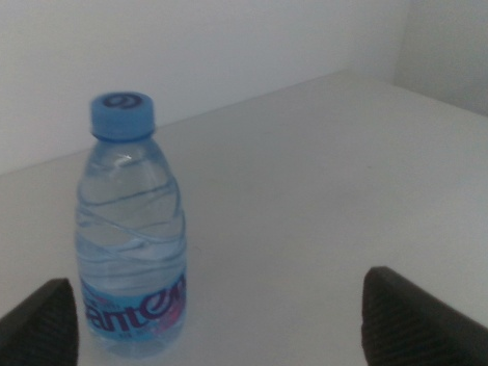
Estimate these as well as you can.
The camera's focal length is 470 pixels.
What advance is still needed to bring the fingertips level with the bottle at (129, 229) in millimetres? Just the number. 113
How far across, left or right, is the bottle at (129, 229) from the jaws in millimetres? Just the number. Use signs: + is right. -42
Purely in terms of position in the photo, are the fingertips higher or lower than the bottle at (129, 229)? lower
